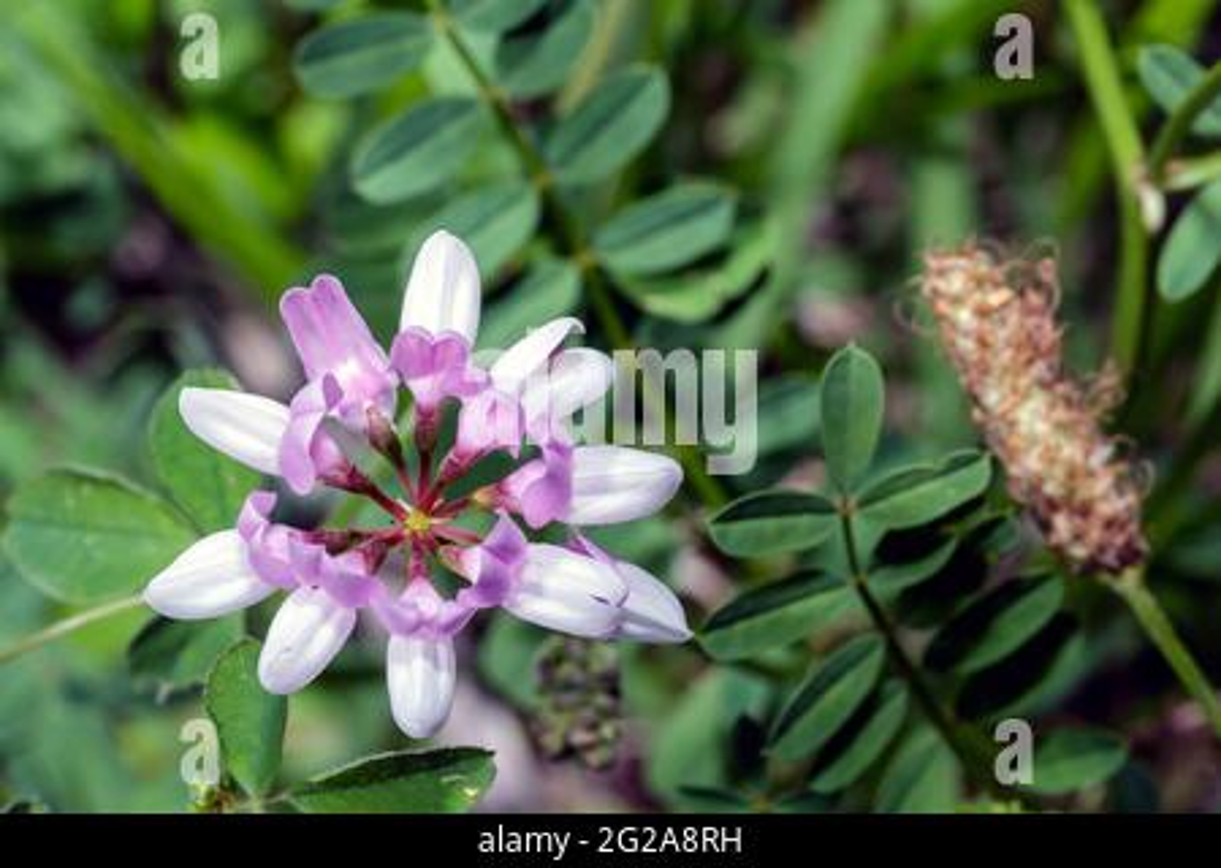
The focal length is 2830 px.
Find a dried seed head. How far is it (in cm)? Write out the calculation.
Position in the image: (1037, 405)
Edge pixels: (961, 248), (1119, 570)
Size in pixels = √((1119 − 961)² + (570 − 248)²) = 359 px
Actual size ≈ 2.2 cm
Distance = focal length × actual size ÷ size in pixels = 2830 × 2.2 ÷ 359 = 17.3 cm
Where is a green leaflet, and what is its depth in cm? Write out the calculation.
Position in the image: (402, 785)
Edge pixels: (291, 796), (495, 771)
Size in pixels = √((495 − 291)² + (796 − 771)²) = 206 px
Actual size ≈ 1.2 cm
Distance = focal length × actual size ÷ size in pixels = 2830 × 1.2 ÷ 206 = 16.5 cm
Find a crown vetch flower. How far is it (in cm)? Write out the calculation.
Position in the image: (421, 497)
Edge pixels: (150, 584), (676, 470)
Size in pixels = √((676 − 150)² + (584 − 470)²) = 538 px
Actual size ≈ 3.0 cm
Distance = focal length × actual size ÷ size in pixels = 2830 × 3.0 ÷ 538 = 15.8 cm
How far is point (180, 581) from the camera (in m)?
0.16
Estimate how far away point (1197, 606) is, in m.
0.22
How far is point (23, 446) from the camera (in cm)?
23.3
